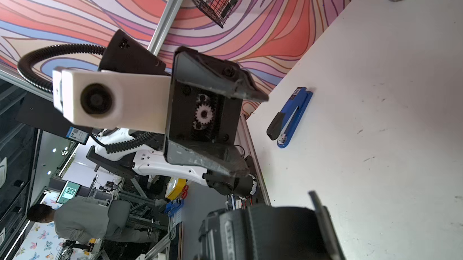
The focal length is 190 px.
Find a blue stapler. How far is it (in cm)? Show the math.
Position in the image: (286, 119)
Edge pixels: (276, 139), (304, 87)
Span in pixels = √((304 - 276)² + (139 - 87)²) = 59 px
Physical span ≈ 14.6 cm
Depth = focal length · physical span / span in pixels = 190 · 14.6 / 59 = 47.0 cm
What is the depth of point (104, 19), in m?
0.519
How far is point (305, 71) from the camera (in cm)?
54.4
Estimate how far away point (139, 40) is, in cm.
55.8
